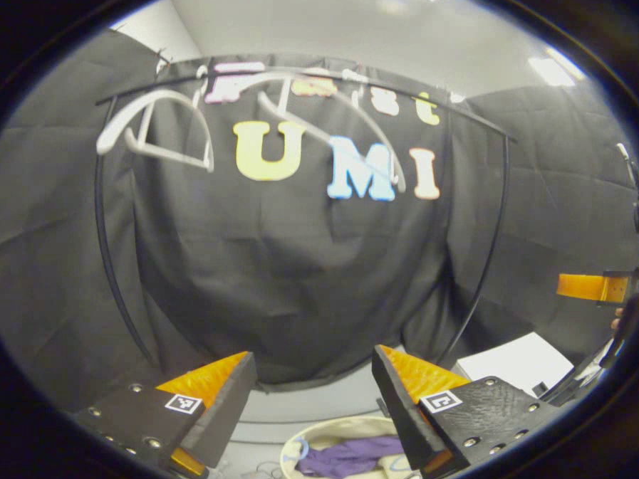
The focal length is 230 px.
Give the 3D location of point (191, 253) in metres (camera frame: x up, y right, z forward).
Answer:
(-0.063, -0.501, 0.796)

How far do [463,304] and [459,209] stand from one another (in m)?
0.579

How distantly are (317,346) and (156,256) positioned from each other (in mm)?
880

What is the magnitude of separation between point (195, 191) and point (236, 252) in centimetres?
32.3

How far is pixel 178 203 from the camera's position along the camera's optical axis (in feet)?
2.467

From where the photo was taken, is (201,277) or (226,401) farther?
(201,277)

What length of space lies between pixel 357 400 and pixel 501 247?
4.220ft

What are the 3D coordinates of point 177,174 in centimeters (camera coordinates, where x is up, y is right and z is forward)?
(29.5, -55.8, 74.2)

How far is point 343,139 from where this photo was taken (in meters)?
0.885

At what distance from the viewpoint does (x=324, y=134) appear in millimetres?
883

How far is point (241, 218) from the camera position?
0.824 metres

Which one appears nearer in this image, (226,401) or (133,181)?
(226,401)

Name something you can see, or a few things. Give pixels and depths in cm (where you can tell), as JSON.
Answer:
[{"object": "black cloth wall", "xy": [293, 265], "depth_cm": 85.3}, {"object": "hamper", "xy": [307, 443]}, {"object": "purple garment", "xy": [349, 455]}]

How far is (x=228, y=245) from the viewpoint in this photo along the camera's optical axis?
2.718ft

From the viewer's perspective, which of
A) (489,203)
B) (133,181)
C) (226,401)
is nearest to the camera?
(226,401)

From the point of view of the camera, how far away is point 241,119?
783 mm

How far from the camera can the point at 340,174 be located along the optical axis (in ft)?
2.982

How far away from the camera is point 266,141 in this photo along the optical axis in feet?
2.744
